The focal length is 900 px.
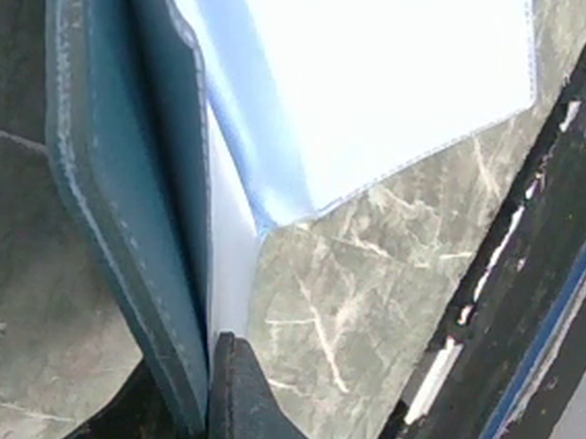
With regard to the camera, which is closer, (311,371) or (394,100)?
(394,100)

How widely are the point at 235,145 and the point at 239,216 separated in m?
0.013

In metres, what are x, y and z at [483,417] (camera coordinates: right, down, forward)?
(0.069, 0.072, 0.326)

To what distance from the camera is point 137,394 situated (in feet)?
0.361

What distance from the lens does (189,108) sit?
132mm

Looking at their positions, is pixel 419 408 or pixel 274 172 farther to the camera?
pixel 419 408

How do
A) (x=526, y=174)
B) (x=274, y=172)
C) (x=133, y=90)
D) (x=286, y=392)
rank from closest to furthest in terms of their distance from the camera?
(x=133, y=90) < (x=274, y=172) < (x=286, y=392) < (x=526, y=174)

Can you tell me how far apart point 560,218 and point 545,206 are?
0.49 inches

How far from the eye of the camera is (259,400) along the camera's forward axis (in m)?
0.109

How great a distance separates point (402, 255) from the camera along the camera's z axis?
9.68 inches

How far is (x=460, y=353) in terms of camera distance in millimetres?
295

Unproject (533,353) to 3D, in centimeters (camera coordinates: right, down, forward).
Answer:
(8.7, 4.9, 33.0)

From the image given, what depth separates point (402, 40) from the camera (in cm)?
17.1

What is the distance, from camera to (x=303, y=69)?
16.2 centimetres

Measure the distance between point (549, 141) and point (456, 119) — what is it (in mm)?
102

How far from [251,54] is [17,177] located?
4.5cm

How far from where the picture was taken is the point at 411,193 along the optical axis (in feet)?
0.773

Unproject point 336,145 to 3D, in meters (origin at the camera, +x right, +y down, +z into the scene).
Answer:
(0.008, -0.014, 0.175)

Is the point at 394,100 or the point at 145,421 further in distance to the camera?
the point at 394,100

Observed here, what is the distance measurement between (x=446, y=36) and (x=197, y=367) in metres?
0.094

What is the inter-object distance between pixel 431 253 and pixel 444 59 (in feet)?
0.296

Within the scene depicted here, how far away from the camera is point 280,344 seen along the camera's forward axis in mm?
222

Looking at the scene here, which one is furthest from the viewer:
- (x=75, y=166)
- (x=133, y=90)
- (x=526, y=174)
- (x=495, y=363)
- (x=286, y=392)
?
(x=495, y=363)
